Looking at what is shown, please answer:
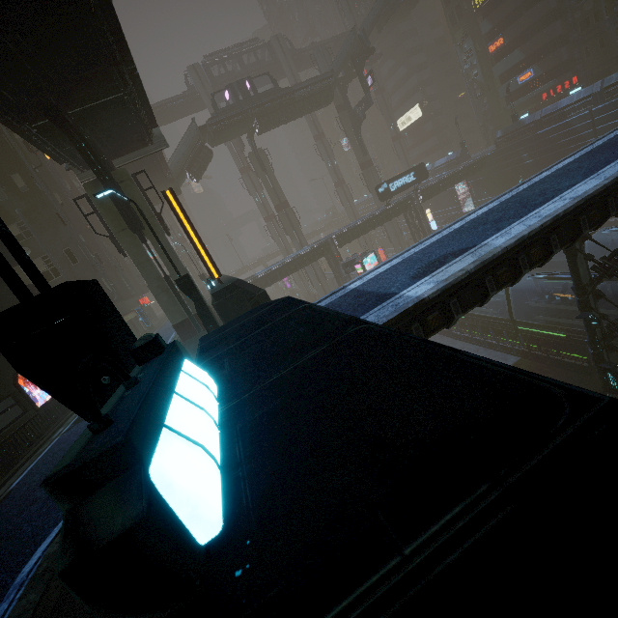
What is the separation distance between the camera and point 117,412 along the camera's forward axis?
0.92 metres

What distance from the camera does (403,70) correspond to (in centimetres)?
6256

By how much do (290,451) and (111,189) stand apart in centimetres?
1306

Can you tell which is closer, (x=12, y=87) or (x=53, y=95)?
(x=12, y=87)

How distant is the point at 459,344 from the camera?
1047 inches

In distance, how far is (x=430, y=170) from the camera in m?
54.9

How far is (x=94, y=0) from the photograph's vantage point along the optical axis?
9.52 metres

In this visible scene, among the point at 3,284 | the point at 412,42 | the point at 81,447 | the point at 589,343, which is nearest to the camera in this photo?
the point at 81,447

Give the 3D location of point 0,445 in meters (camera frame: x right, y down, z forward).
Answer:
(-10.33, 4.57, 10.34)

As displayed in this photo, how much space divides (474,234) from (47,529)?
41.1 feet

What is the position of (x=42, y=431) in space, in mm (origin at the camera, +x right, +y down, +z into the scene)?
(-10639, 4867, 12312)

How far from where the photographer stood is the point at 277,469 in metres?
1.02

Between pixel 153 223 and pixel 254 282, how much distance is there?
2044 centimetres

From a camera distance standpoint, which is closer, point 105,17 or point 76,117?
point 105,17

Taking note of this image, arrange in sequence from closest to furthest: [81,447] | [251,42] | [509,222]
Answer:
[81,447]
[509,222]
[251,42]

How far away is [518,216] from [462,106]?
72.6 meters

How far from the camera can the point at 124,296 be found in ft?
102

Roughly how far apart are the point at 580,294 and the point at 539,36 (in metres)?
46.2

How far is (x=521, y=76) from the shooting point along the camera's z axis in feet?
143

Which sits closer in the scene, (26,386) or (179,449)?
(179,449)

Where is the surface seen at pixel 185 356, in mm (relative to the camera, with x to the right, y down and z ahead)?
(-705, 274, 1770)

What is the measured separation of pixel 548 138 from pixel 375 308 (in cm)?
4351

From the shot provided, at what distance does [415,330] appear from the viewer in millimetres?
8211
